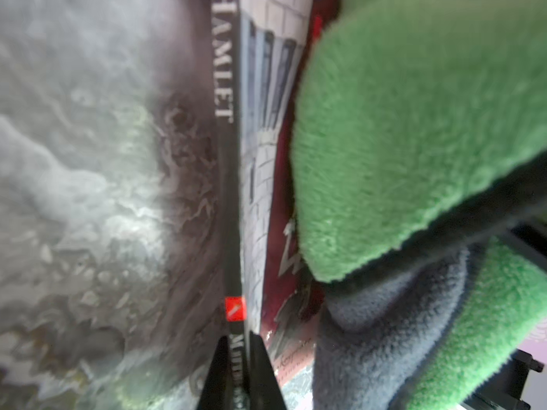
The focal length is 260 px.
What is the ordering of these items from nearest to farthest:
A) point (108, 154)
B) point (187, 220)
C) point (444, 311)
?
1. point (108, 154)
2. point (187, 220)
3. point (444, 311)

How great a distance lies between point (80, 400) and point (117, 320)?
0.021 meters

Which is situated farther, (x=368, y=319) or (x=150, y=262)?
(x=368, y=319)

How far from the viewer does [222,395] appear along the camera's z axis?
66 millimetres

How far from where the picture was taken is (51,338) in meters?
0.051

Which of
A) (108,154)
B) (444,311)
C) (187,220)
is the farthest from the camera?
(444,311)

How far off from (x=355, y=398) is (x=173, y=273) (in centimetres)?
8.3

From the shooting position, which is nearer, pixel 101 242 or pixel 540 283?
pixel 101 242

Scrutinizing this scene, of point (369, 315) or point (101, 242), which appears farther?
point (369, 315)

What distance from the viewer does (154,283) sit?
0.220ft

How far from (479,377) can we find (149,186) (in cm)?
12.9

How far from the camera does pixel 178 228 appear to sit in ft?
0.221

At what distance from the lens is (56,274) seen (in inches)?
1.89

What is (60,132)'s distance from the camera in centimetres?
4.1

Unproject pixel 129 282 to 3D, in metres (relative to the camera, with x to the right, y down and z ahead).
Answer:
(-0.036, 0.018, 0.061)

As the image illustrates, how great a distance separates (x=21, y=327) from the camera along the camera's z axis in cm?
4.6

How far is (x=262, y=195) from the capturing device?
86 mm

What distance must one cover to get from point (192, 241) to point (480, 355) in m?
0.110

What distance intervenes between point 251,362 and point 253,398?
1.2 cm

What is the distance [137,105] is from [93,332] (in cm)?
5.1

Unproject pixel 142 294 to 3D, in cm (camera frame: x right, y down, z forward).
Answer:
(-3.5, 2.2, 6.5)

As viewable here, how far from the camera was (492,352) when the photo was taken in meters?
0.103

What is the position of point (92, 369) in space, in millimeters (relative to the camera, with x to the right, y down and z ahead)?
(-46, 39, 61)
